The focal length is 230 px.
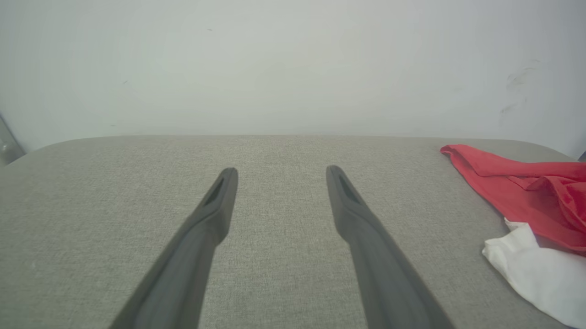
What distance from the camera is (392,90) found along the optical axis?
585 mm

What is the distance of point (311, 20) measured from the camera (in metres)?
0.48

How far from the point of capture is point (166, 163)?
316 mm

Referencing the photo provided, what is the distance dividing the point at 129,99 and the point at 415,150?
2.108 feet

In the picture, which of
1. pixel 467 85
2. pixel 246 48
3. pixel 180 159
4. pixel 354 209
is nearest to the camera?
pixel 354 209

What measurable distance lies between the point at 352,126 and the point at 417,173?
0.32 metres

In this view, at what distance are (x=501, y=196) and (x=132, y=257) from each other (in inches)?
17.14

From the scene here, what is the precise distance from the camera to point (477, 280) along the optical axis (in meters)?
0.19

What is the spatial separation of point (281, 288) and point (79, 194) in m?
0.26

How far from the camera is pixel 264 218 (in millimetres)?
237

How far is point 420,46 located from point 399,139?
10.79 inches

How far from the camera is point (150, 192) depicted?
0.26m

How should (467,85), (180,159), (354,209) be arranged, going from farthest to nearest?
1. (467,85)
2. (180,159)
3. (354,209)

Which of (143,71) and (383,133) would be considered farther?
(383,133)

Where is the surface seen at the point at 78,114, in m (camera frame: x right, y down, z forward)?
(-0.533, -0.107, 0.538)

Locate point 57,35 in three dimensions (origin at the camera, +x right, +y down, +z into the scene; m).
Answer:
(-0.500, -0.260, 0.443)

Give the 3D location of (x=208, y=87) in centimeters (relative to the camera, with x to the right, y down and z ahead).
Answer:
(-20.0, -16.8, 53.6)

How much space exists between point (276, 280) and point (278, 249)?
29 millimetres

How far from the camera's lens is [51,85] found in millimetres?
494

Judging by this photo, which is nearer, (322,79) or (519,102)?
(322,79)

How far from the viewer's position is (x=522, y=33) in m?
0.54

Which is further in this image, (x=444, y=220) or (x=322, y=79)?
(x=322, y=79)

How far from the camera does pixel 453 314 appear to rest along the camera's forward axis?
0.559 ft
